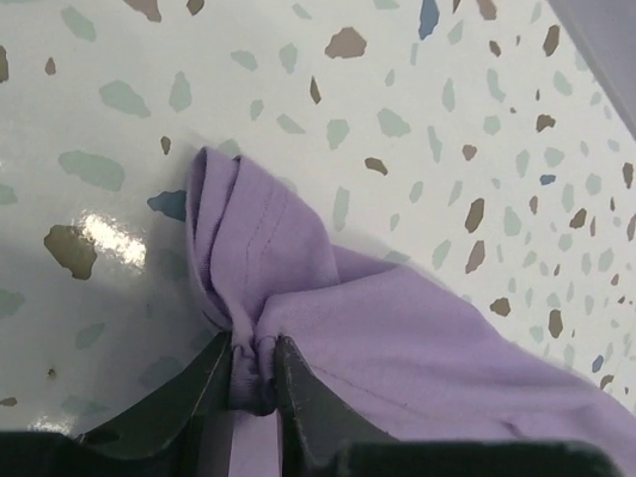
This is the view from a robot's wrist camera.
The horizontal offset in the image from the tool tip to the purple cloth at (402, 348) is 2.6 in right.
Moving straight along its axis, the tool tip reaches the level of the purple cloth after 1.5 in.
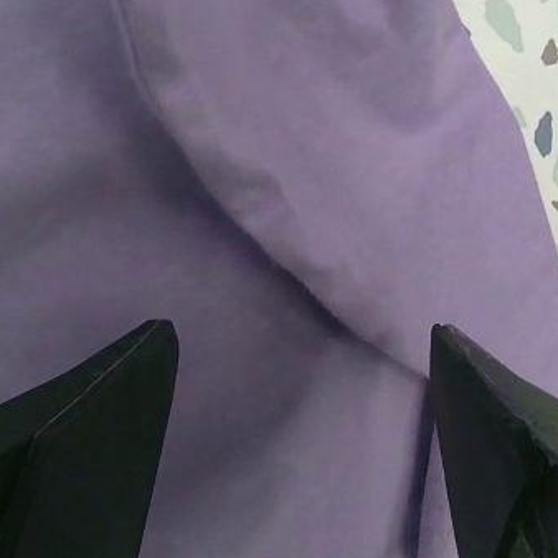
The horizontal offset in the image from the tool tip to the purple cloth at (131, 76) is 1.6 in left.
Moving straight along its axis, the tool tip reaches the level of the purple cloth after 1.9 in.
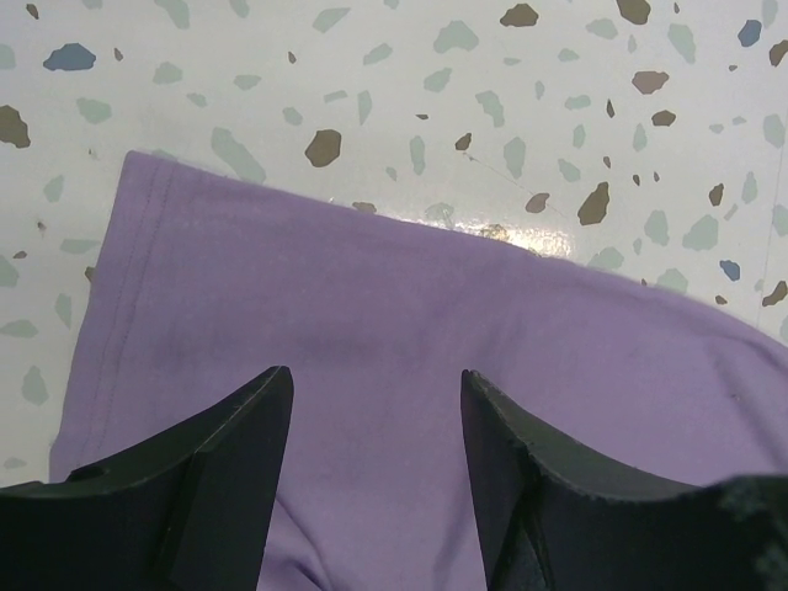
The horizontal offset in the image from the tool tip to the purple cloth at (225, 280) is 2.8 in left.
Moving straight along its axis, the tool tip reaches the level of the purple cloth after 2.8 in.
